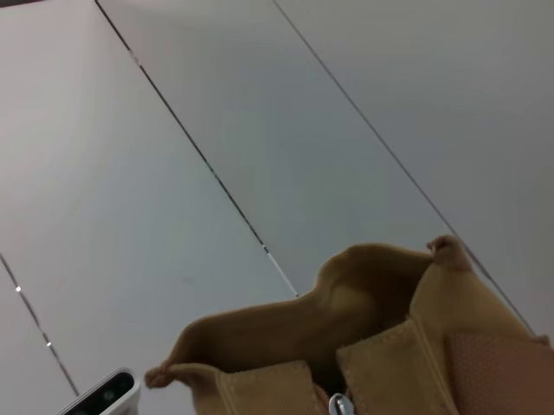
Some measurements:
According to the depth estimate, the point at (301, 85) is 90.4 cm from the camera.
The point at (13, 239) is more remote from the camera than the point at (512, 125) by 16.7 cm.
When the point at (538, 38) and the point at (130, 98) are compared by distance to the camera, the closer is the point at (538, 38).
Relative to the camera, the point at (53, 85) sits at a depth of 103.0 cm.
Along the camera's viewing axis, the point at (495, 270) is 73.5 cm out.
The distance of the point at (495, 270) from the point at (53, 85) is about 86.3 cm.
